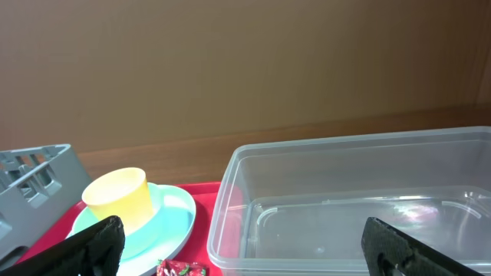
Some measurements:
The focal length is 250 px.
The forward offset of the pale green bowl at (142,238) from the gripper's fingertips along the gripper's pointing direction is 16 centimeters.
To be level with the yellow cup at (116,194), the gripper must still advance 18 centimeters.
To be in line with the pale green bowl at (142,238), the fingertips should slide 13 centimeters to the left.
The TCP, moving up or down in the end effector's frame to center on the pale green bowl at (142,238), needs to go 17 centimeters down.
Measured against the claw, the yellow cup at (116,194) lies left.
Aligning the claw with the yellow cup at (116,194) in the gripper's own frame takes 16 centimeters to the left and 12 centimeters down.
